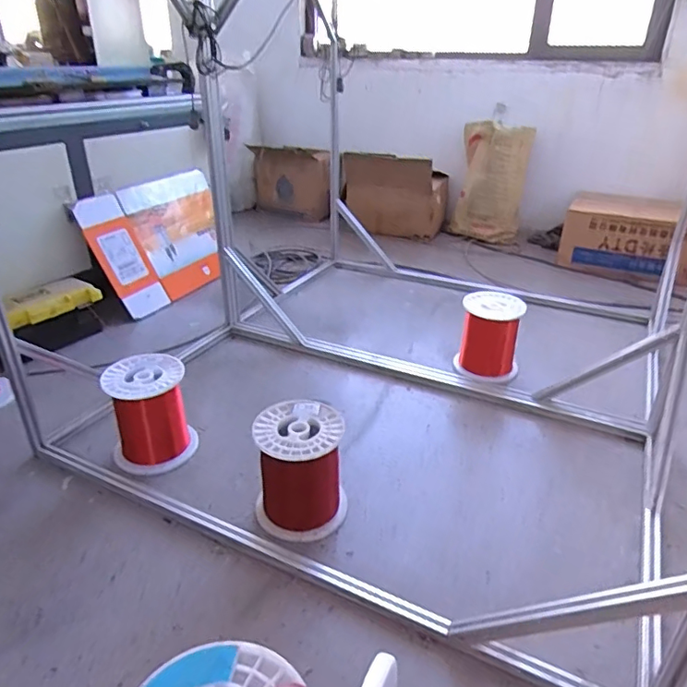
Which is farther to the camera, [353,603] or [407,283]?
[407,283]

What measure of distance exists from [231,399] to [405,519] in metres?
0.63

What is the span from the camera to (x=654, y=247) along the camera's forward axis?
240.7 centimetres

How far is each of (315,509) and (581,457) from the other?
0.74 metres

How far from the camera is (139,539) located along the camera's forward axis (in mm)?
1179

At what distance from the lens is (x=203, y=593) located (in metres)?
1.06

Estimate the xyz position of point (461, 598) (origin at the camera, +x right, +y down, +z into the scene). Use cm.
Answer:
(23.4, 50.7, 107.6)

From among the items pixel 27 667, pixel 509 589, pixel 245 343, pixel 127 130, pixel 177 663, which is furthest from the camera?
pixel 127 130

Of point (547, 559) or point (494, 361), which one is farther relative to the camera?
point (494, 361)

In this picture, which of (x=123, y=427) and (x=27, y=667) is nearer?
(x=27, y=667)

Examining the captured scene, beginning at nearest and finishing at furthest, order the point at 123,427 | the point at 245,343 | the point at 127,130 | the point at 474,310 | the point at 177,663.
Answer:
the point at 177,663, the point at 123,427, the point at 474,310, the point at 245,343, the point at 127,130

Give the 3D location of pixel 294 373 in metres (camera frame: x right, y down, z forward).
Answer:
(-0.159, 0.097, 1.746)

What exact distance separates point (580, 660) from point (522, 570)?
21.4 cm

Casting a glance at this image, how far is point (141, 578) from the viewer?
1.09m

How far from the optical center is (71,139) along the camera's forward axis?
6.438 feet

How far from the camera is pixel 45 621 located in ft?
3.34

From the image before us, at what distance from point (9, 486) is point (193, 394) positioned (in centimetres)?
51.7

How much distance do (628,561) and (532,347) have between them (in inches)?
42.00

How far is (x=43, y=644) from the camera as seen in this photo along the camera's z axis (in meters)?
0.98

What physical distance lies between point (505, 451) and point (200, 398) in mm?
889

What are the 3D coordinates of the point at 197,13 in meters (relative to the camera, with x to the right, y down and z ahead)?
(-0.399, -0.901, 1.478)

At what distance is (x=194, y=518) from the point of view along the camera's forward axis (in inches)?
49.31

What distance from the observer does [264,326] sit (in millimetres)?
1973
